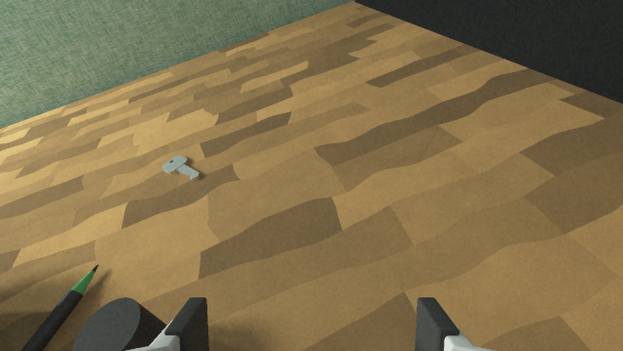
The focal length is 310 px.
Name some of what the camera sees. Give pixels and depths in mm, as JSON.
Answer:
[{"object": "cylinder", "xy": [119, 328], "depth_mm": 146}, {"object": "key", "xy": [180, 167], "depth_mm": 297}]

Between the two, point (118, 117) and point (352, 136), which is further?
point (118, 117)

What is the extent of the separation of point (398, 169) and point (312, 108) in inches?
5.20

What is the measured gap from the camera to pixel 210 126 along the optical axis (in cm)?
35.2

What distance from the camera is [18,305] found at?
0.220 m

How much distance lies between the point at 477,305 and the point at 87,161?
0.411m

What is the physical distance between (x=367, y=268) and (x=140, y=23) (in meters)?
0.571

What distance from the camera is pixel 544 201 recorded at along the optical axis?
0.178 meters

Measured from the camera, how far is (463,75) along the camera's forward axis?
299 mm

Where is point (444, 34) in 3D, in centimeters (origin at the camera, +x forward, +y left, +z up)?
(224.2, -95.8, 101.5)

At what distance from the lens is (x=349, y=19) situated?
0.511m

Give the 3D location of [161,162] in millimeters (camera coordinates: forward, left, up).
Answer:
(319, 154, 14)

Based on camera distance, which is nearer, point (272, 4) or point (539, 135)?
point (539, 135)

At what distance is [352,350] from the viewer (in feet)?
0.477

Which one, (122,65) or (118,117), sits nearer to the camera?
(118,117)

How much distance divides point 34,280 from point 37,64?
0.462 m

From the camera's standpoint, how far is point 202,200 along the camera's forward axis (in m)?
0.256

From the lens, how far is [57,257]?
0.248 m
